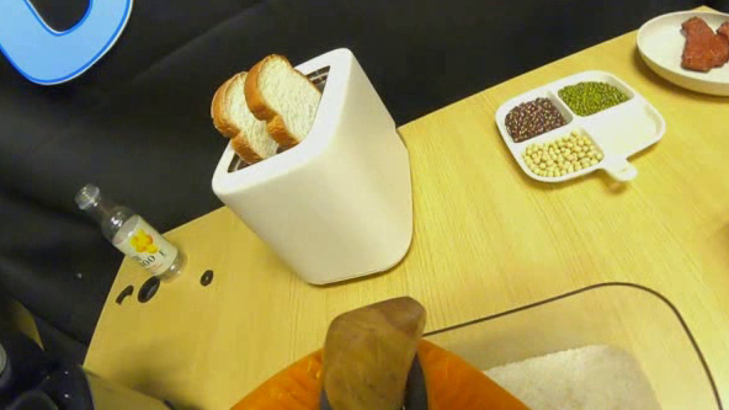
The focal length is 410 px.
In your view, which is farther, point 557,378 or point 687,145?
point 687,145

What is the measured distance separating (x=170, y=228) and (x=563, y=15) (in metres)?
0.817

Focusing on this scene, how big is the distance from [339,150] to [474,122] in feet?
0.840

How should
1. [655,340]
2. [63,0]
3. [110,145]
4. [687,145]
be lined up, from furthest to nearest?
[110,145]
[63,0]
[687,145]
[655,340]

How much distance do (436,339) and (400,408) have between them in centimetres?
20.6

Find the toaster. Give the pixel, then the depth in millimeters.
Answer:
(325,176), 282 millimeters

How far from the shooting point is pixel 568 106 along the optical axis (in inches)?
15.26

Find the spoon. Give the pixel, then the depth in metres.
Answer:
(368, 374), 0.098 metres

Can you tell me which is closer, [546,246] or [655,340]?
[655,340]

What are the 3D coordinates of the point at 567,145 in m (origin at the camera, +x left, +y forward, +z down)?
(-0.200, 0.350, -0.063)

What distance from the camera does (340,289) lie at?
376mm

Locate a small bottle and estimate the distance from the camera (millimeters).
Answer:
(134,233), 469 millimeters

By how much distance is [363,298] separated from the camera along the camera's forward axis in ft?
1.161

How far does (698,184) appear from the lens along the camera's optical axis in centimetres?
25.0

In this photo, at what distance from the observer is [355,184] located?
0.984 ft

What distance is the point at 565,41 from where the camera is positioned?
568 mm

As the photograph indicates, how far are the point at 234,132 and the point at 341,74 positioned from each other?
0.400 feet

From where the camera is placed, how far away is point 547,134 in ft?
1.207

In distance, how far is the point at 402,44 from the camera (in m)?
0.531

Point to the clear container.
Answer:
[687,360]

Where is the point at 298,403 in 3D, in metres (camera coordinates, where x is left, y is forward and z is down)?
(0.018, 0.097, 0.063)
